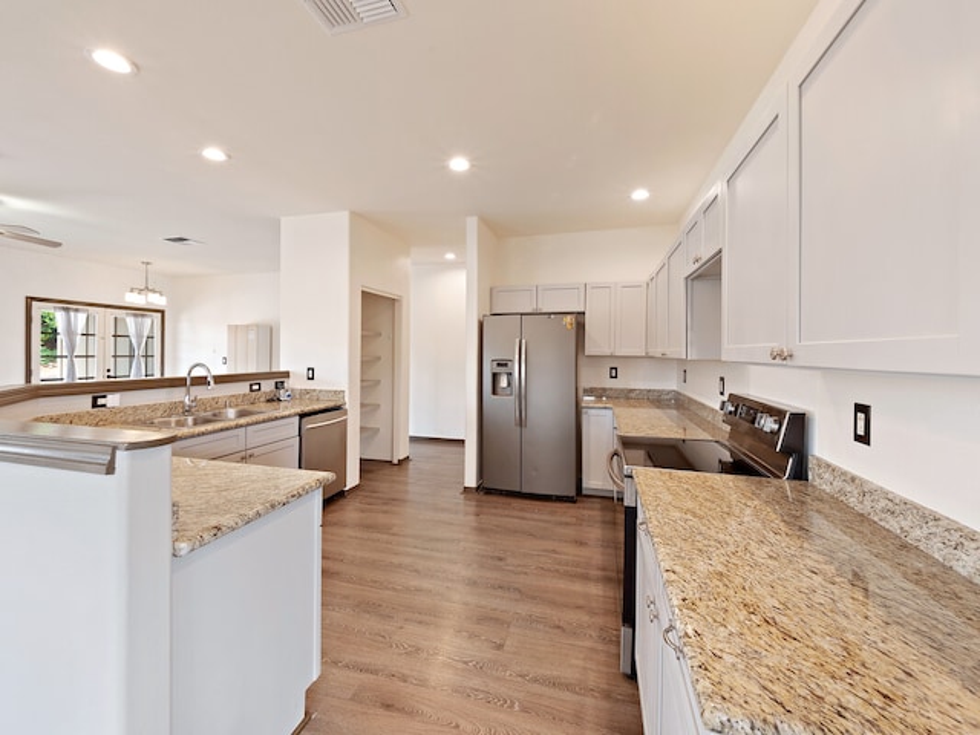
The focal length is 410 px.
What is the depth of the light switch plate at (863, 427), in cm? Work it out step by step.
Edges: (862, 403), (861, 444)
Real size ≈ 12.8 cm
Size in the image = sqrt((862 - 861)^2 + (444 - 403)^2) = 41 px
Distance = focal length * real size / size in the image = 410 * 12.8 / 41 = 128.0 cm
